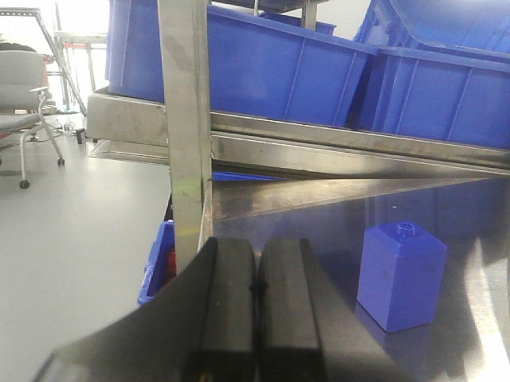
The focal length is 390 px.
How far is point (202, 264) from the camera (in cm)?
9.6
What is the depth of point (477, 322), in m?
0.316
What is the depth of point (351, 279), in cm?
36.6
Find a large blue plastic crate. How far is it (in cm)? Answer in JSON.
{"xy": [424, 95], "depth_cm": 67.8}
